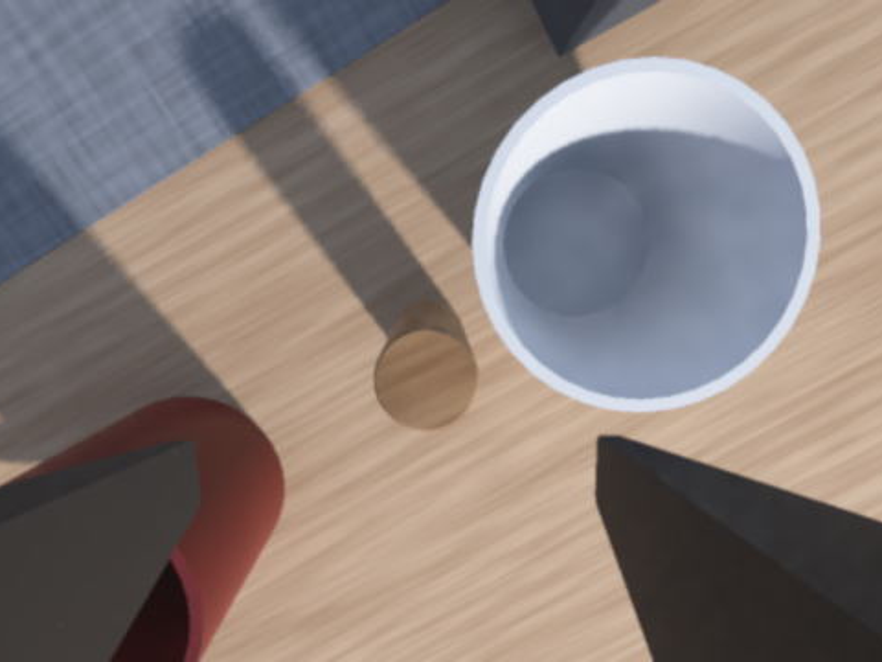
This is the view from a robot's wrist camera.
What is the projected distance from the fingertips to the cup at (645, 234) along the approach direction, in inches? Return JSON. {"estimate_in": 4.1}
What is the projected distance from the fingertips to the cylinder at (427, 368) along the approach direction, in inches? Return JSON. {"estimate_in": 1.2}
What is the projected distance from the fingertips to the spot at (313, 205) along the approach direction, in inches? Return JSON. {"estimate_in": 4.2}
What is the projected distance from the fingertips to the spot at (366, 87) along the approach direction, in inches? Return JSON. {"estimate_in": 4.3}
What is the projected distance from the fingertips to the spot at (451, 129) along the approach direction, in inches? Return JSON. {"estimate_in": 4.3}
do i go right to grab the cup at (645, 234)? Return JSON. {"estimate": true}
